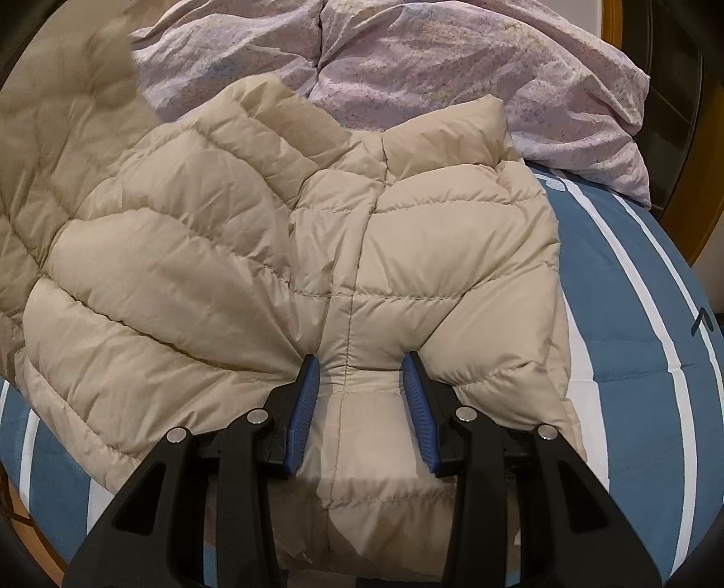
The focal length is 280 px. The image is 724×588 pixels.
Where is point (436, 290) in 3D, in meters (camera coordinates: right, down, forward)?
(0.031, -0.001, 0.110)

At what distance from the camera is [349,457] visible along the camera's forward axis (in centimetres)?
8.5

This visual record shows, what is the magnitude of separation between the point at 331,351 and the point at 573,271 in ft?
0.661

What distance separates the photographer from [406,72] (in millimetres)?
270

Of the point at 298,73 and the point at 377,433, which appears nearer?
the point at 377,433

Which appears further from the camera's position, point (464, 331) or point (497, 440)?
point (464, 331)

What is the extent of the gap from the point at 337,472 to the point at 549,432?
0.225ft

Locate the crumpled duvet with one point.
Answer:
(453,59)

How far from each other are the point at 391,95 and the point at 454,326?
333mm

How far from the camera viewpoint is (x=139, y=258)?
0.084 metres

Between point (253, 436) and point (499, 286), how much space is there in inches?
3.98

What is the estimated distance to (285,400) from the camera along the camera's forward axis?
8.5 cm

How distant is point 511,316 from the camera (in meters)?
0.091

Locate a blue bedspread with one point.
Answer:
(634, 317)

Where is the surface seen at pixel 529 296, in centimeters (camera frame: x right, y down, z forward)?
(6.3, 0.1, 9.2)

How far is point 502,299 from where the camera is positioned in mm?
97

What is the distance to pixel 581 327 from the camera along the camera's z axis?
5.78 inches

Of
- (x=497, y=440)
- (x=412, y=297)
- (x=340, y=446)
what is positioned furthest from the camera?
(x=412, y=297)

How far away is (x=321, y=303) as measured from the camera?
0.396 feet

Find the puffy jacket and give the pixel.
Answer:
(290,253)
